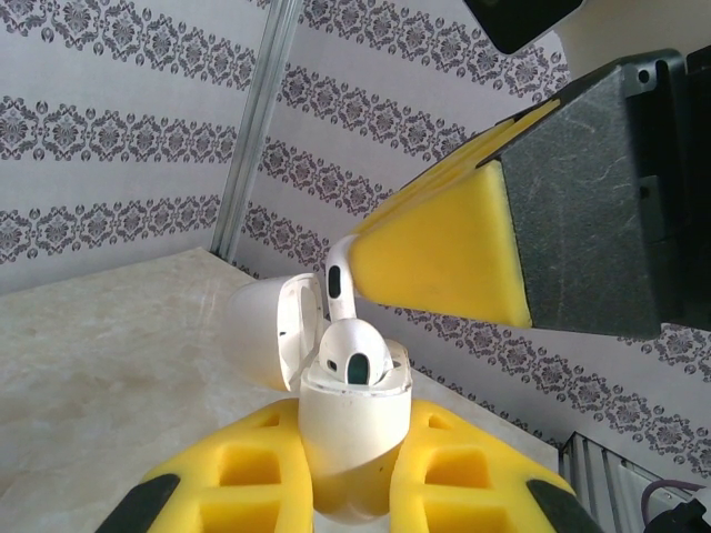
the point at [267, 304] distance to camera: 7.8 cm.
the point at [16, 220] distance to camera: 53.1 cm.
the point at [599, 489] distance to camera: 59.1 cm.
the point at [307, 177] distance to camera: 81.2 cm.
the point at [179, 257] distance to camera: 78.5 cm.
the point at [346, 341] distance to camera: 7.7 cm.
the point at [346, 341] ↔ the point at [16, 220] distance: 61.4 cm.
viewer distance to the point at [316, 77]: 76.3 cm.
